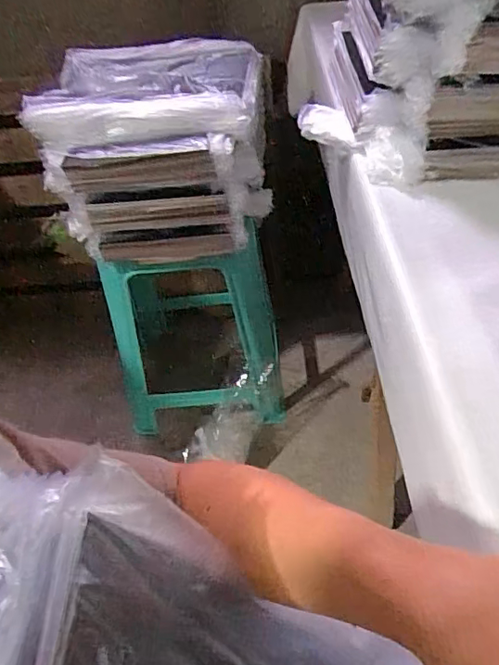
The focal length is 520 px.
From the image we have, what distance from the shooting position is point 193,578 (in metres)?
0.26

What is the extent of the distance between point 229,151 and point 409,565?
76.0cm

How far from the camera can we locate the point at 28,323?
1597 millimetres

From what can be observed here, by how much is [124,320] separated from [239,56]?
60.2cm

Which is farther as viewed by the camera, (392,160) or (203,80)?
(203,80)

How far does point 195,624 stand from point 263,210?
32.48 inches

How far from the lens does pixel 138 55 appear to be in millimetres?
949

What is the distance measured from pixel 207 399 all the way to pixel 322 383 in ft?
1.11

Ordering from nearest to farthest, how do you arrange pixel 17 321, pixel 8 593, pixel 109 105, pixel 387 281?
1. pixel 8 593
2. pixel 387 281
3. pixel 109 105
4. pixel 17 321

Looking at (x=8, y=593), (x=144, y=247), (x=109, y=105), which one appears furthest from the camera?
(x=144, y=247)

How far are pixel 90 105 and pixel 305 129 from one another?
0.35 metres

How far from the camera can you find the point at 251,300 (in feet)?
3.63

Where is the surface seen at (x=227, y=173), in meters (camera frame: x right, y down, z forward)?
(-0.036, -0.266, 0.866)

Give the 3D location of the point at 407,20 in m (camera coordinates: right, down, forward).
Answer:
(0.187, -0.368, 0.610)

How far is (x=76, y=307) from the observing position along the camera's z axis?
1.56 meters

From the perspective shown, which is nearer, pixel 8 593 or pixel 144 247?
pixel 8 593

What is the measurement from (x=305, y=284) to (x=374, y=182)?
632mm

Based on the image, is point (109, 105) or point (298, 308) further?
point (298, 308)

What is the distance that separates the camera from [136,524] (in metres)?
0.25

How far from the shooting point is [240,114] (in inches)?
32.84

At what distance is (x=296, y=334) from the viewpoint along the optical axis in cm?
146.5

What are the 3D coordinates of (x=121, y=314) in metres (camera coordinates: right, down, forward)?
(-0.292, -0.040, 1.185)

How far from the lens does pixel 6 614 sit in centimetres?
19.0
